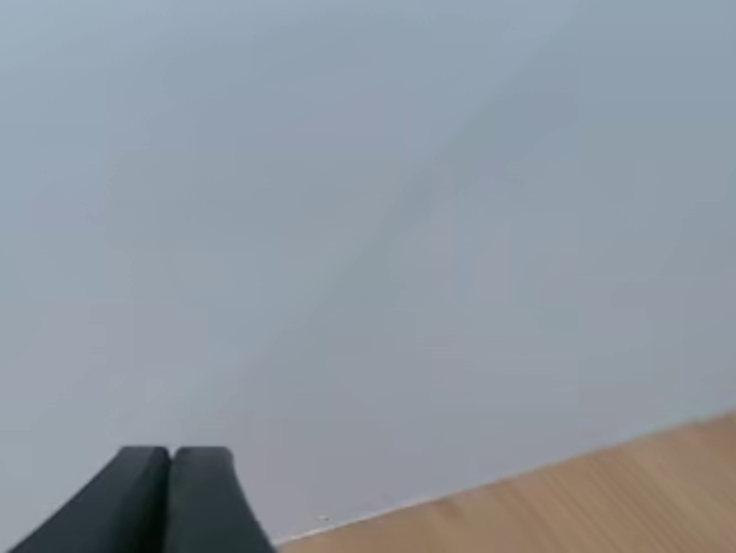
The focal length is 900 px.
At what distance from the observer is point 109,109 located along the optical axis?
40.6 cm

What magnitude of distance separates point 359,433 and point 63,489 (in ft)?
0.585

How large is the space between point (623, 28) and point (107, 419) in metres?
0.346

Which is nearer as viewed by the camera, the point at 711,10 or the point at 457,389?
the point at 711,10

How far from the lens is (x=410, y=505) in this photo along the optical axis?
1.928ft

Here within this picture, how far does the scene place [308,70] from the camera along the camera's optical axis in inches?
16.93

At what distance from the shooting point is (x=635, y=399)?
0.621m

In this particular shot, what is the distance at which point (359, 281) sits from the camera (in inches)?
19.67

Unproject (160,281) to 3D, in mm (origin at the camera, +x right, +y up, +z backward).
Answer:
(-107, -2, -457)

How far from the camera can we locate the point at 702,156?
0.538m

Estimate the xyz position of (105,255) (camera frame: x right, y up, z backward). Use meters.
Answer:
(-0.131, 0.010, -0.440)

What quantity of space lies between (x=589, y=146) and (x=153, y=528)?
0.442 metres

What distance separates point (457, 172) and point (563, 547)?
235 millimetres

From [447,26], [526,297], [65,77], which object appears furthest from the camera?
[526,297]

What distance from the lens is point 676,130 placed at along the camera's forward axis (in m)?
0.523

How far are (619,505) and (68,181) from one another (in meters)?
0.386

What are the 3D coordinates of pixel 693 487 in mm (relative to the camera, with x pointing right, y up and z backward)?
(201, -131, -585)

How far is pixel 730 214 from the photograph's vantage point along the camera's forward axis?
568 millimetres

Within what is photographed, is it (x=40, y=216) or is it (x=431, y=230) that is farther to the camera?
(x=431, y=230)

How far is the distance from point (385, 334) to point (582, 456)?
18.2 centimetres

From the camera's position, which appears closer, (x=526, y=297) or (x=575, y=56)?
(x=575, y=56)

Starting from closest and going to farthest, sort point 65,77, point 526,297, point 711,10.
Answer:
point 65,77 → point 711,10 → point 526,297

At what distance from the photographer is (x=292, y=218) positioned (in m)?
0.466
